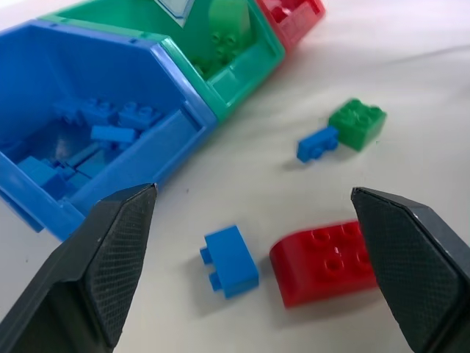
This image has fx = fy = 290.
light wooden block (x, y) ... not in the image
red bin in frame ... yes
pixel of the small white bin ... not found
red block position in the image ... x=326, y=261
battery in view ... no
the small blue block @ x=230, y=261 camera range ... 14.7 centimetres
